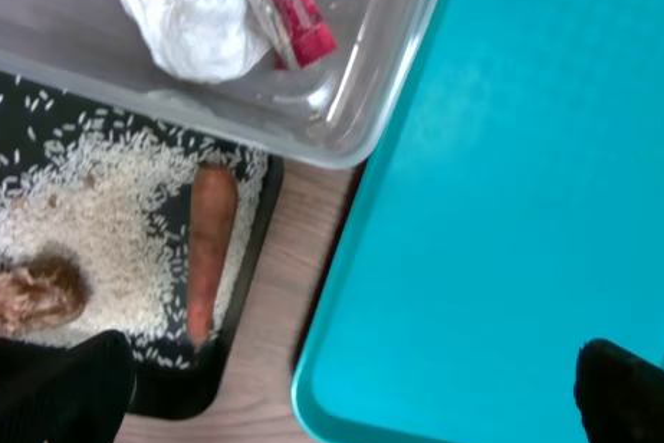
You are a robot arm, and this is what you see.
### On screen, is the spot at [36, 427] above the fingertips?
No.

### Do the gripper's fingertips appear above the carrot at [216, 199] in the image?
No.

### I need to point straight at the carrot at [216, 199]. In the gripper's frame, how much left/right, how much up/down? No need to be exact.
8 cm left and 5 cm down.

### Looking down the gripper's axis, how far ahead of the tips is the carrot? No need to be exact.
Around 17 cm.

